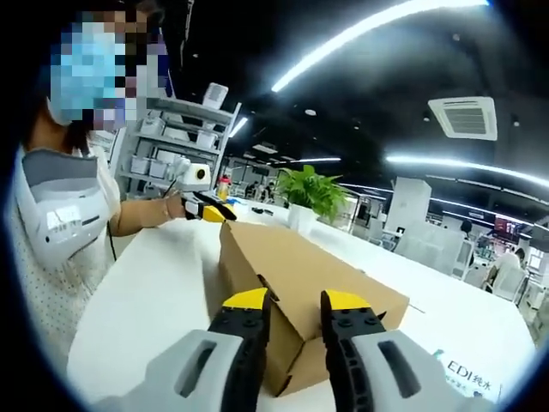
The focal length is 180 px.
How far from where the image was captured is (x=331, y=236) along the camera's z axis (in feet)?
3.303

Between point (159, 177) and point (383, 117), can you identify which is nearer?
point (159, 177)

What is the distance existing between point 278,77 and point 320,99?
85.3cm

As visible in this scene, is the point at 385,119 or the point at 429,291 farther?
the point at 385,119

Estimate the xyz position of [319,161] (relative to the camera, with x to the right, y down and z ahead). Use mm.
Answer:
(957, -1516, 5564)

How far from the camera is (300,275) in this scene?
6.60 inches

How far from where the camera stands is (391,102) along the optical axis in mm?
2077

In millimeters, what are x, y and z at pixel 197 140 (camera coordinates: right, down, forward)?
(-1339, -1008, 2250)

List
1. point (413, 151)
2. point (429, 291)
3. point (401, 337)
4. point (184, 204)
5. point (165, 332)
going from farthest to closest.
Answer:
point (413, 151) > point (429, 291) > point (184, 204) > point (165, 332) > point (401, 337)

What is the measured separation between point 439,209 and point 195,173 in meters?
6.567

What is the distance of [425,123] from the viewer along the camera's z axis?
6.843 feet

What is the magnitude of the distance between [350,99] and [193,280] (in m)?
3.148

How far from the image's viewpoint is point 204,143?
2296 millimetres

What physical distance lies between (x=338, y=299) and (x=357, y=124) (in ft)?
12.294

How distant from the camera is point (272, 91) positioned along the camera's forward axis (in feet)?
9.226

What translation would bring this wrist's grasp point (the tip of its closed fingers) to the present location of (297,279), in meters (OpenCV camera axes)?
(-0.004, 0.008, 0.028)

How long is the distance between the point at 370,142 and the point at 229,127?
308.4cm

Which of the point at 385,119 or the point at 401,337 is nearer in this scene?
the point at 401,337

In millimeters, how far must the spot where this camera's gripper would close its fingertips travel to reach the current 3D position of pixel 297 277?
34

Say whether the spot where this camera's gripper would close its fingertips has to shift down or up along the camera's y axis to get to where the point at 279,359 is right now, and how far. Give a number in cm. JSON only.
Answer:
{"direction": "down", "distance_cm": 5.4}

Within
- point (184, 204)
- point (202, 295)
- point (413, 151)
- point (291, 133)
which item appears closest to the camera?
point (202, 295)

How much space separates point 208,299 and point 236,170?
19.220 ft

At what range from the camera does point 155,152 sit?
306.4 centimetres

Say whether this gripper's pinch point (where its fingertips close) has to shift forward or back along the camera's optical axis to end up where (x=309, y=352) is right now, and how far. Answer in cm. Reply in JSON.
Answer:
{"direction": "back", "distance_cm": 4.0}

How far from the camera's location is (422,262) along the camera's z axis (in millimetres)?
891

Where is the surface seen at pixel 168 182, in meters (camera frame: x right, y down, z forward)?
(-1.676, -0.375, 2.074)

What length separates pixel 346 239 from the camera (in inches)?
40.02
